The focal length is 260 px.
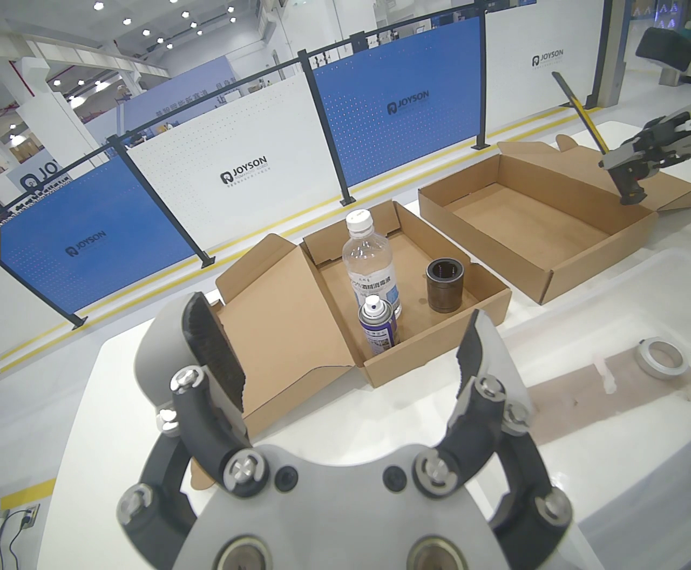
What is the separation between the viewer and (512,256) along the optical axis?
36.2 cm

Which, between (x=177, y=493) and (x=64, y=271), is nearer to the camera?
(x=177, y=493)

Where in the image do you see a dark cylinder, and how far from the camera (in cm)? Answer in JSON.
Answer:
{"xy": [446, 284], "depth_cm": 35.1}

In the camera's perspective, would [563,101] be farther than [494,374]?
Yes

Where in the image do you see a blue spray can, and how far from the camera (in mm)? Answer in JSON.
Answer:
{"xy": [377, 323], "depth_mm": 304}

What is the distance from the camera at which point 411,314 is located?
1.349 feet

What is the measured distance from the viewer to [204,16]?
252.4cm

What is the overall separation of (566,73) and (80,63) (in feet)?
15.505

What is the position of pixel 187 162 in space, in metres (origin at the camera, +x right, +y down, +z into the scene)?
(-1.203, -1.047, 1.983)

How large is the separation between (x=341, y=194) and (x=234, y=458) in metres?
2.616

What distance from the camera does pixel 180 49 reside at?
2551mm

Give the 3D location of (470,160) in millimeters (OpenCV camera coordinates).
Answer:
(1195, -1235, 2307)

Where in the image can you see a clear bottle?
(368,259)

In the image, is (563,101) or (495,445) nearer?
(495,445)

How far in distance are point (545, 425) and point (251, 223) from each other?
2.531 metres

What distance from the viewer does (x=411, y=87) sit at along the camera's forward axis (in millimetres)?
2046

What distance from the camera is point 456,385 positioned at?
0.323m

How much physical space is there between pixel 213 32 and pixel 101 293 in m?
2.947

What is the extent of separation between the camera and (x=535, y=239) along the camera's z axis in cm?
44.3

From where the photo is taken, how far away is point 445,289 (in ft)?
1.172
